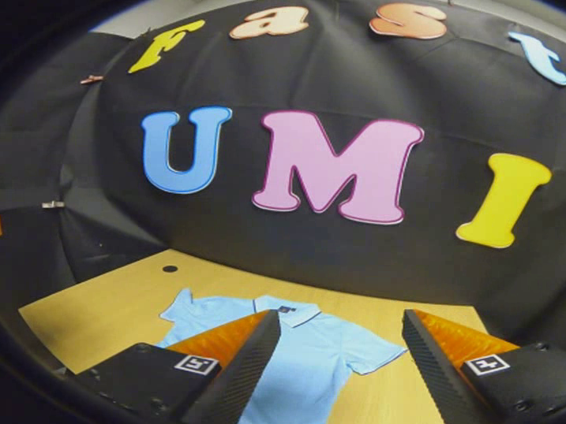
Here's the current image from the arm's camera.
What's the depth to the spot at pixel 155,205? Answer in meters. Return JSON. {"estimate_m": 0.755}
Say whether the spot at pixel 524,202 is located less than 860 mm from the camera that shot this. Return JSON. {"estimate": true}
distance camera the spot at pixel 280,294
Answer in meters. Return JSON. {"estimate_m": 0.749}
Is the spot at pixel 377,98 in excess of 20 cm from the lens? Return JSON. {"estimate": true}
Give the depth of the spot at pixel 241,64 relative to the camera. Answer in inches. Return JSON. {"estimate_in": 22.1}
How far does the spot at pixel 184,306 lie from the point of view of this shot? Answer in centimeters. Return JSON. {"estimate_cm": 59.2}
